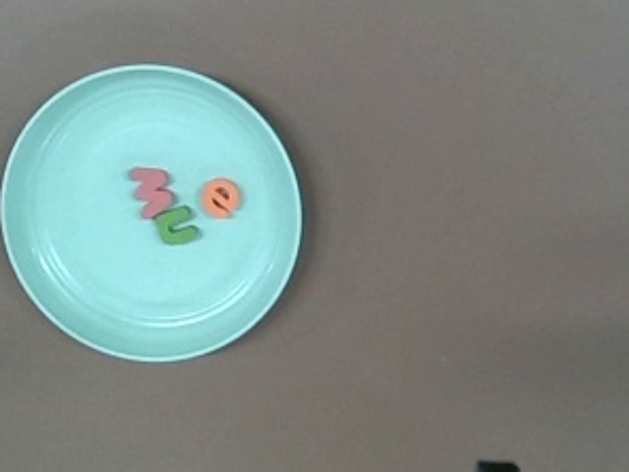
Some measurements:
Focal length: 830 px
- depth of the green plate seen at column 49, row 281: 56 cm
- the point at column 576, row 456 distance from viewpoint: 59 cm
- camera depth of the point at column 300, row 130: 55 cm
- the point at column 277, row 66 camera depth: 54 cm
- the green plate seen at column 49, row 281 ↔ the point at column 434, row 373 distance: 27 cm
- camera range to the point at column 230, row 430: 60 cm
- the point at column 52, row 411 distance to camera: 60 cm
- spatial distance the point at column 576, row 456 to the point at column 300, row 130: 30 cm
